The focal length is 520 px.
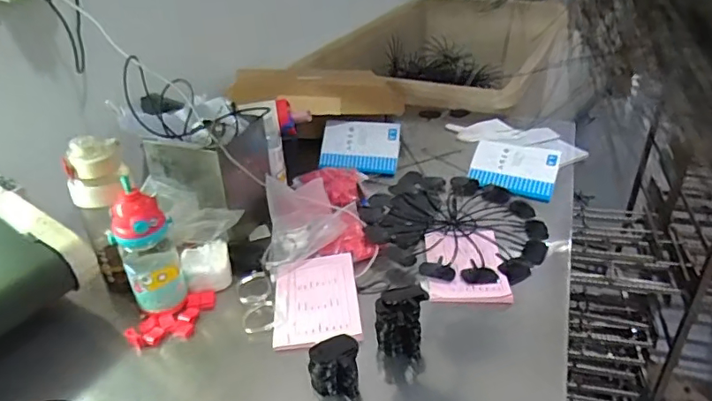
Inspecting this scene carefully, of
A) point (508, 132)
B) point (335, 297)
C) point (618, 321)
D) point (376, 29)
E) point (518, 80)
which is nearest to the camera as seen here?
point (335, 297)

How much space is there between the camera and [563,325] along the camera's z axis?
4.615 feet

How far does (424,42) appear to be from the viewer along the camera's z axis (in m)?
2.315

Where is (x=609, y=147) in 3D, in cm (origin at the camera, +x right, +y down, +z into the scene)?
(82.9, -17.5, 171.4)

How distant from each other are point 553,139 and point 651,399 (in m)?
0.811

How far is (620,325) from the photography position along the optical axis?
1358 mm

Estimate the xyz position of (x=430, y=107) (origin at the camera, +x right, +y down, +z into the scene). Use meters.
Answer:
(0.195, -0.243, 1.365)

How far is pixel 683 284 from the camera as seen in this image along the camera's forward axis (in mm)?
1209

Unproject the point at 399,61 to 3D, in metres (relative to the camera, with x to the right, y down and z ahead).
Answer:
(0.188, -0.597, 2.248)

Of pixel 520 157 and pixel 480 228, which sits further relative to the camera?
pixel 520 157

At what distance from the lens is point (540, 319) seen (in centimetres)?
143.9

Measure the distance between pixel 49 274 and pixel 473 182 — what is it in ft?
2.562

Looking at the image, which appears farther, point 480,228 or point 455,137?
point 455,137

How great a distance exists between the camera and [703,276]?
47.37 inches

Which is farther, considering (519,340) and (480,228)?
(519,340)

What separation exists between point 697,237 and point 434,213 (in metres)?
1.007

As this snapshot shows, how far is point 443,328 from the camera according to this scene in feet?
4.811

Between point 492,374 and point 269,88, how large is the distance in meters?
0.945

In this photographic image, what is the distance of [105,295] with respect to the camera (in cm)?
85.6

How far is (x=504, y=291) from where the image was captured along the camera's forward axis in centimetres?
81.1

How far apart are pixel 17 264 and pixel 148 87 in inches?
18.48

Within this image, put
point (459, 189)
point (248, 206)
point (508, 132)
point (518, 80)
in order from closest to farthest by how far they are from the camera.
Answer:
1. point (248, 206)
2. point (459, 189)
3. point (508, 132)
4. point (518, 80)

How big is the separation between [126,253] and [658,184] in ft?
5.412
